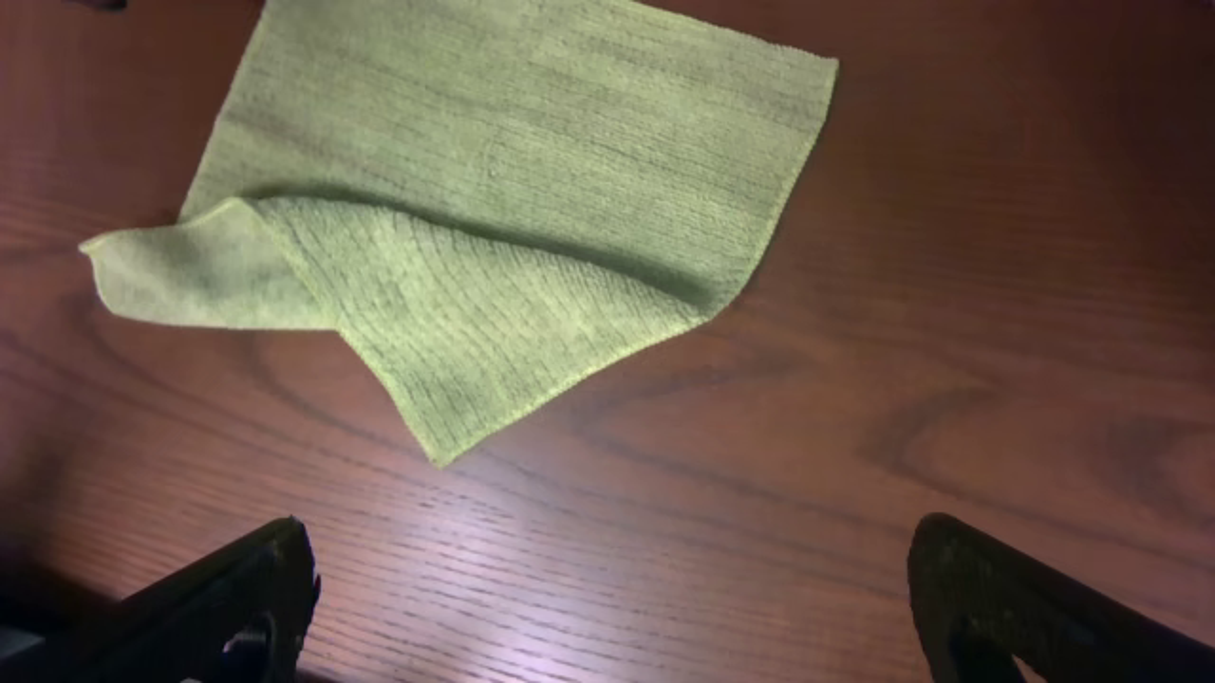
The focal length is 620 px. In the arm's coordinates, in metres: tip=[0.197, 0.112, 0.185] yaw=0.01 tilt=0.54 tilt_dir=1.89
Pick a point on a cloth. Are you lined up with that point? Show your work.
Cloth: at (500, 169)
Where the gripper would land: (679, 448)
Gap right in the image ≈ -0.091 m
Gap up in the image ≈ 0.137 m
Image right, in the arm's axes = (cos(yaw), sin(yaw)) = (cos(0.01), sin(0.01)) = (1.000, 0.010)
Image up, in the arm's axes = (-sin(yaw), cos(yaw)) = (-0.010, 1.000)
Move = gap right × image right + gap up × image up = -0.091 × (1.000, 0.010) + 0.137 × (-0.010, 1.000) = (-0.092, 0.136) m
Goal = tip + move = (0.197, 0.112) + (-0.092, 0.136) = (0.105, 0.248) m
Distance to move = √((-0.092)² + 0.136²) = 0.164 m
Lined up (within 0.02 m)? 0.164 ≥ 0.02, so no
